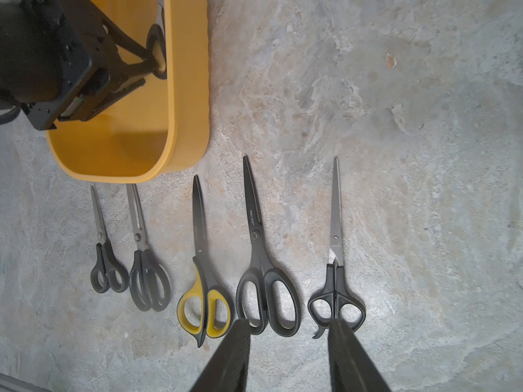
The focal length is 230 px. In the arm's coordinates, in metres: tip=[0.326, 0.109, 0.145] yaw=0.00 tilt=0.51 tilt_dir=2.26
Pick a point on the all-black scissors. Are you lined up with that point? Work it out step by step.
All-black scissors: pixel (260, 274)
Going straight down, the gripper lands at: (336, 243)
Gap right in the image ~ -0.079 m
Gap up in the image ~ -0.039 m
Image right, in the arm's axes = (cos(yaw), sin(yaw)) = (cos(0.00), sin(0.00)) = (1.000, 0.000)
Image up, in the arm's axes = (-sin(yaw), cos(yaw)) = (0.000, 1.000)
Move = gap right * image right + gap up * image up = -0.079 * (1.000, 0.000) + (-0.039) * (0.000, 1.000) = (-0.079, -0.039) m
Target = tip + move = (0.326, 0.109) + (-0.079, -0.039) = (0.247, 0.070) m
Length of the move = sqrt((-0.079)**2 + (-0.039)**2) = 0.088 m
Lined up (within 0.02 m)? 0.088 >= 0.02, so no
